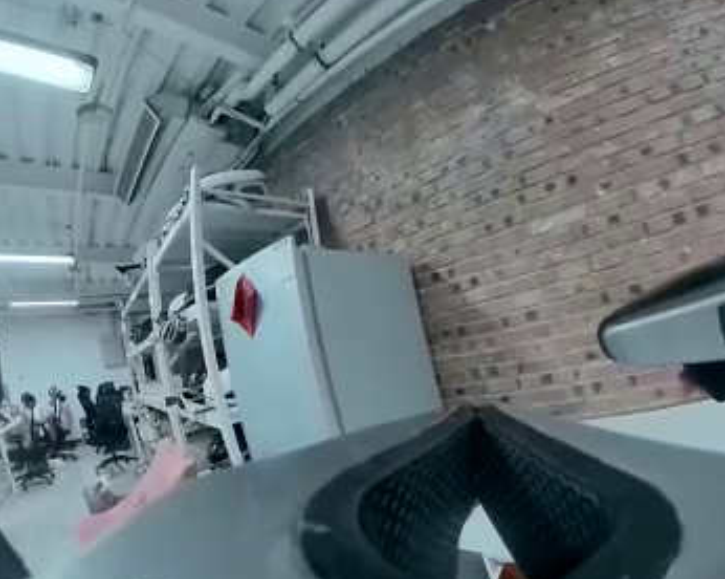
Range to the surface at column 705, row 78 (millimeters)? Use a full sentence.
The estimated depth of the surface at column 705, row 78 from the camera is 469 millimeters.
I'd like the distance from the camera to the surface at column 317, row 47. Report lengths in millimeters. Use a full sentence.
From the lens, the surface at column 317, row 47 is about 1357 millimeters away.
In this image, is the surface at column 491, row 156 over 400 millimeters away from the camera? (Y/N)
Y
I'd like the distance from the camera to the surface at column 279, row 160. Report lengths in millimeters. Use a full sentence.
From the viewpoint of this photo, the surface at column 279, row 160 is 2069 millimeters away.
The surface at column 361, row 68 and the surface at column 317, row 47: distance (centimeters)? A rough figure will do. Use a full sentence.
A straight line from the surface at column 361, row 68 to the surface at column 317, row 47 would be 27 centimeters long.
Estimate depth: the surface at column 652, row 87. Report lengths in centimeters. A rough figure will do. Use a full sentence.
The surface at column 652, row 87 appears at a camera distance of 60 centimeters.
